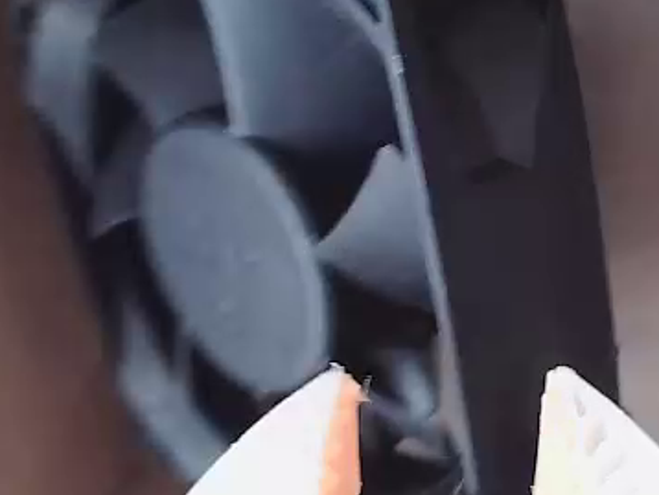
Query: At what distance from the camera does the surface at (98,370) appear, in inches? No need to be exact.
Result: Roughly 9 inches.
Query: If you stretched a string from the surface at (626,387) straight to the surface at (76,339), how long would it be, in inches? No need to be exact.
Result: Roughly 5 inches.
Query: please estimate depth for the surface at (626,387)
In inches, please. No need to be exact.
Result: Roughly 8 inches.
Query: How far into the scene is the surface at (197,418), counting from the camera, in inches? No need to be exact.
Result: Roughly 7 inches.
